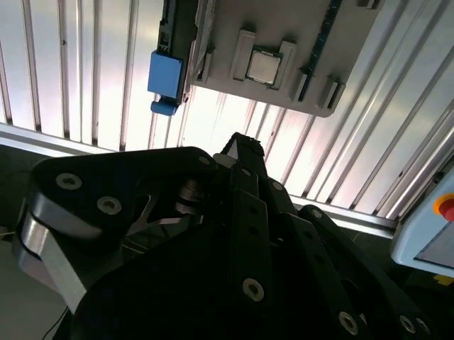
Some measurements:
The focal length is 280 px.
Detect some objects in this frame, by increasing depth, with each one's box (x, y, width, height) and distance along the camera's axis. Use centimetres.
1. blue plastic block: [148, 51, 34, 47]; 18.8 cm
2. blue plastic block: [150, 100, 27, 16]; 19.9 cm
3. silver CPU chip: [247, 50, 34, 34]; 31.9 cm

